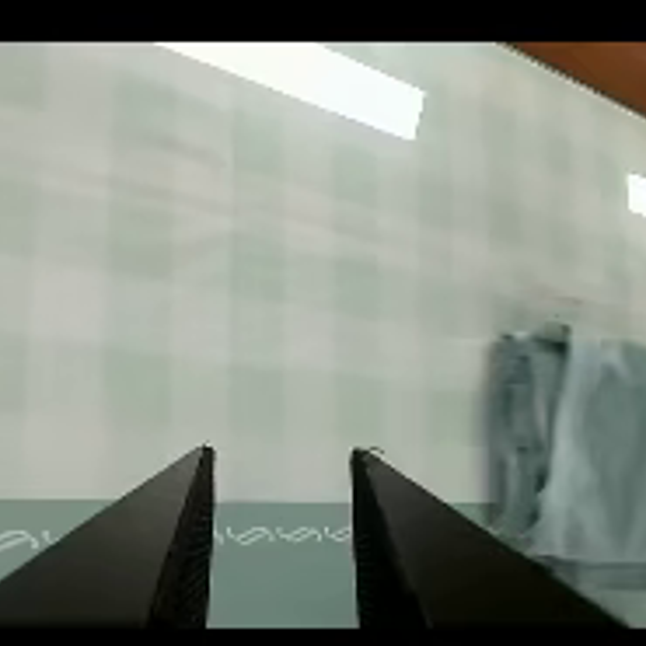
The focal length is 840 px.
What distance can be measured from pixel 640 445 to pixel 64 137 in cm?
45.1

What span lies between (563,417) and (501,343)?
0.226 ft

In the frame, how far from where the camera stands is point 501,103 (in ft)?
2.22

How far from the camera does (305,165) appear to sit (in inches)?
21.03

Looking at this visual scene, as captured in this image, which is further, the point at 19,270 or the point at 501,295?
the point at 501,295

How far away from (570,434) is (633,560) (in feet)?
0.32

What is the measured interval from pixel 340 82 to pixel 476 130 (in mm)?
136

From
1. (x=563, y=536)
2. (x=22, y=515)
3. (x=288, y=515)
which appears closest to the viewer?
(x=22, y=515)

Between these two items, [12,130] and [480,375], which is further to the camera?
[480,375]

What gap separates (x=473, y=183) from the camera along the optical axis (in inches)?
25.08

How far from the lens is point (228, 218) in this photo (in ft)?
1.60

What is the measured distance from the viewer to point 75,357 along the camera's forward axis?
1.358ft

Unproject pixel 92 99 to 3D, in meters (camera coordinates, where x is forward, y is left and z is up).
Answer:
(0.447, 0.123, 0.119)

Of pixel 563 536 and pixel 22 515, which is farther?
pixel 563 536

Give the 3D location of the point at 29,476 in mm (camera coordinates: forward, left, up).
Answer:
(388, 138, -72)

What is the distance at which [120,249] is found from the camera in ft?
1.45

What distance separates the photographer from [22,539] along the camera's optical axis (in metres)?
0.38

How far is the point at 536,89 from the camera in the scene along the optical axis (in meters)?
0.71

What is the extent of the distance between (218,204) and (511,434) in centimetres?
27.1

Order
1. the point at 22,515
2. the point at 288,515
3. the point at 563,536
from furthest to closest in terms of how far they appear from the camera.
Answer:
the point at 563,536
the point at 288,515
the point at 22,515

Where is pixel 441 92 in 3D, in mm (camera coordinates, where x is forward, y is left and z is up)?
(632, -88, 171)

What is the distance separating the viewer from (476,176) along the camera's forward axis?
0.64 m

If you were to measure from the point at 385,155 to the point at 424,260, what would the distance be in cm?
7.7
